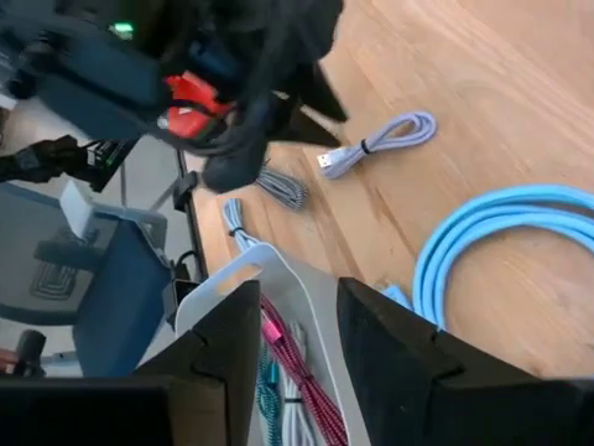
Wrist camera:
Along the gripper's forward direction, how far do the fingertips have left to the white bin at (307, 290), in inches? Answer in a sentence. The approach-axis offset between the TCP and the white bin at (307, 290) is 6.6 in.
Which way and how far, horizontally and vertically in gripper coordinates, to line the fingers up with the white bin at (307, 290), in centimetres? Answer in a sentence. In the gripper frame, pointing the fingers straight at the white bin at (307, 290) calls for a shift of 2.6 cm to the right and 9.5 cm down.
